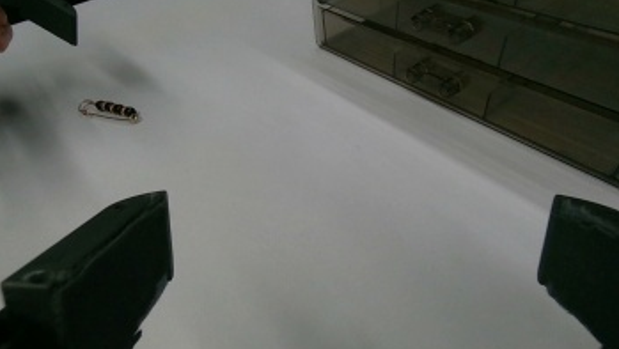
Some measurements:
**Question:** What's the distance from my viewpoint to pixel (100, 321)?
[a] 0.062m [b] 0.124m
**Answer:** a

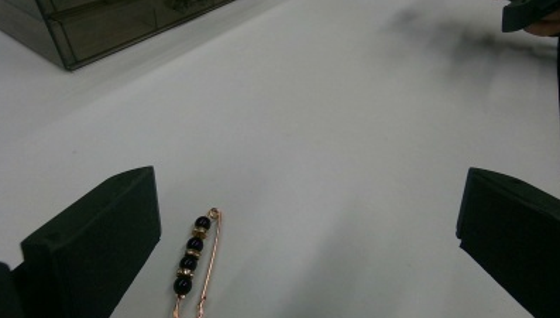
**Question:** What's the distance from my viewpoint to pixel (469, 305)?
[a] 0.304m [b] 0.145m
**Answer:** b

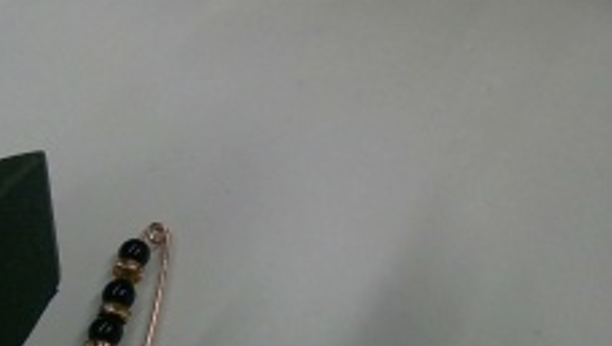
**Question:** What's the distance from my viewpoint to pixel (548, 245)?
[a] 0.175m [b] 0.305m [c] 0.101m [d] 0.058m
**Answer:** a

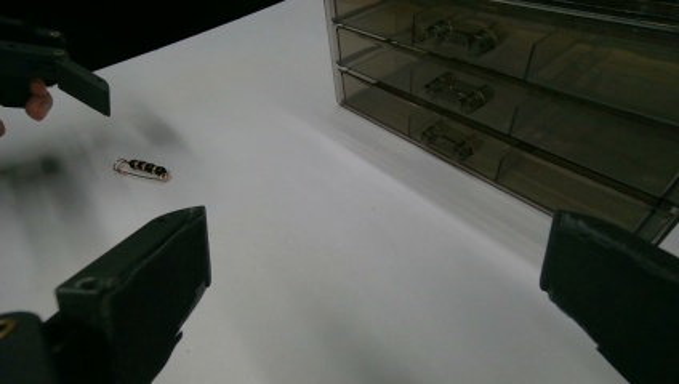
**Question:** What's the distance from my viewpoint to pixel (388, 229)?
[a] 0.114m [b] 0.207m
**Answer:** b

